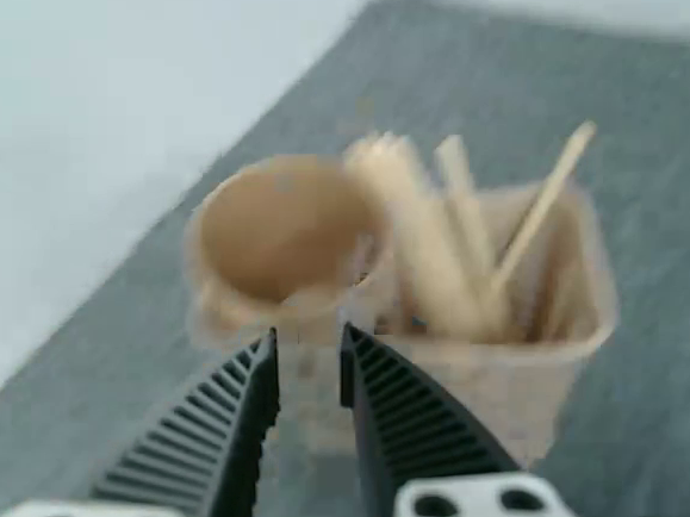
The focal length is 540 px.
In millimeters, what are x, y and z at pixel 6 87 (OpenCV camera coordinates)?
(-221, -112, 346)

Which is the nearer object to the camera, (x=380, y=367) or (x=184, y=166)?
(x=380, y=367)

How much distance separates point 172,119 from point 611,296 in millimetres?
386

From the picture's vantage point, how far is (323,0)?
2.022ft

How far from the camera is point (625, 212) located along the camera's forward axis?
44.5 centimetres

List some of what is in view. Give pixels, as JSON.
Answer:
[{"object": "basket", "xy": [528, 380]}, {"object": "paper cup", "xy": [277, 219]}]

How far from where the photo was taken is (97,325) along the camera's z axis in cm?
45.6

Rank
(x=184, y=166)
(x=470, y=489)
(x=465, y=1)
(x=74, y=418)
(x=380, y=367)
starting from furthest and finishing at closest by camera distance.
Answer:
(x=465, y=1) → (x=184, y=166) → (x=74, y=418) → (x=380, y=367) → (x=470, y=489)

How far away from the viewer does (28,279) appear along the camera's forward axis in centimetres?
40.1

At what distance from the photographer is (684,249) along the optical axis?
16.18 inches

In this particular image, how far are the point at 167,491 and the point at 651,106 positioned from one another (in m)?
0.583

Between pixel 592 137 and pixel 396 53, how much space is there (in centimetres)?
27.4

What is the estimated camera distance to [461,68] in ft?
2.065

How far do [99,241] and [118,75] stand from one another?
136 millimetres

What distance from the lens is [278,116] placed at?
62.3 centimetres

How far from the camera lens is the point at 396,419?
0.305 ft

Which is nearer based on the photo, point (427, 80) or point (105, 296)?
point (105, 296)

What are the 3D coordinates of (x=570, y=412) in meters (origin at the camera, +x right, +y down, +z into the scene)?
(0.140, 0.096, 0.343)
